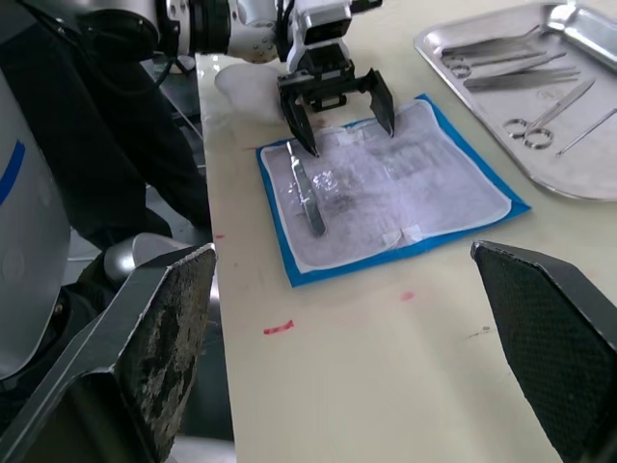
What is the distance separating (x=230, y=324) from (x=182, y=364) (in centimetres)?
18.7

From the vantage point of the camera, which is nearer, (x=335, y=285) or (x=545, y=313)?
(x=545, y=313)

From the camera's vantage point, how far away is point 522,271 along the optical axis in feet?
0.259

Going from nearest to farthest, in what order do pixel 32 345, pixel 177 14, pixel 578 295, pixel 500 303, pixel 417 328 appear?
pixel 578 295 → pixel 500 303 → pixel 417 328 → pixel 32 345 → pixel 177 14

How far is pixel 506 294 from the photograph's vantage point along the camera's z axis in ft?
0.283

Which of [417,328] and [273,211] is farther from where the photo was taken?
[273,211]

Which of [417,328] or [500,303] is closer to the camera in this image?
[500,303]

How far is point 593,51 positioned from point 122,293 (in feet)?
1.747

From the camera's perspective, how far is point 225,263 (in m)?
0.287

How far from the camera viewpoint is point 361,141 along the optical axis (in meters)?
0.354

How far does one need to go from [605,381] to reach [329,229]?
0.233m

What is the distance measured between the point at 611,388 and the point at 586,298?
15 millimetres

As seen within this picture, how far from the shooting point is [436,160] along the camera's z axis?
1.052 ft

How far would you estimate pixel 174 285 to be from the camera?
0.073 metres

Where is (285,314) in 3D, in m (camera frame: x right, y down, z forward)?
(-0.014, 0.058, 0.254)

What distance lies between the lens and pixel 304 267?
0.268 metres

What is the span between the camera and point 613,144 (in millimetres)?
320

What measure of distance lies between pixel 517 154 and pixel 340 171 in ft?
0.486

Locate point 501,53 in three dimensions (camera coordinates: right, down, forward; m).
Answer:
(0.225, -0.201, 0.429)

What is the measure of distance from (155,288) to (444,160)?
0.298 metres

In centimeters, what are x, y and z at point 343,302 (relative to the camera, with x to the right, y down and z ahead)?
(2.5, 4.9, 25.4)

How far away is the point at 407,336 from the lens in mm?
235

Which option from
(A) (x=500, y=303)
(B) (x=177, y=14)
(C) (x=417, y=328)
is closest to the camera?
(A) (x=500, y=303)
